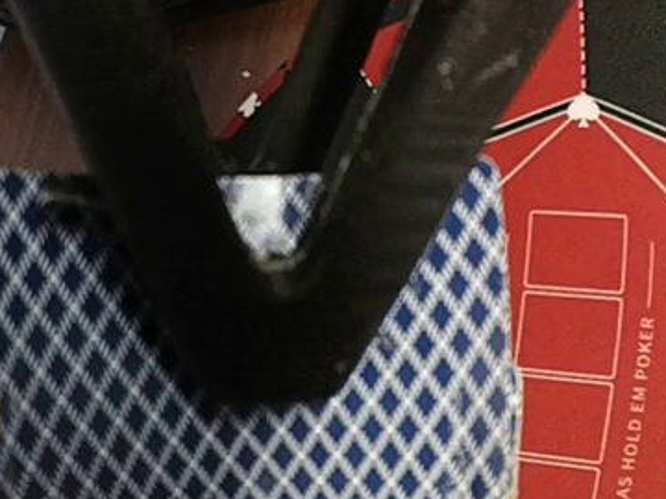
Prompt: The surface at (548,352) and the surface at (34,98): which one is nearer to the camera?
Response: Comparing the surface at (548,352) with the surface at (34,98), the nearer to the camera is the surface at (548,352).

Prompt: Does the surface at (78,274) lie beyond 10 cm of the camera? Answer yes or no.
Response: no

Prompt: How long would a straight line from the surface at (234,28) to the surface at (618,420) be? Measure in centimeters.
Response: The surface at (618,420) lies at a distance from the surface at (234,28) of about 31.4 cm.

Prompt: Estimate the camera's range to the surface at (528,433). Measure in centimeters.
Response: Measured from the camera, the surface at (528,433) is 26.0 cm away.

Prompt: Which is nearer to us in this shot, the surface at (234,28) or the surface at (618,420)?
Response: Depth-wise, of the surface at (234,28) and the surface at (618,420), the nearer is the surface at (618,420).

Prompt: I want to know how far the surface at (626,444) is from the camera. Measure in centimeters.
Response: From the viewpoint of this photo, the surface at (626,444) is 24.2 cm away.

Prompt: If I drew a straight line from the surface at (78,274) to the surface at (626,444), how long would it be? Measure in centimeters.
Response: The distance separating the surface at (78,274) and the surface at (626,444) is roughly 25.2 cm.

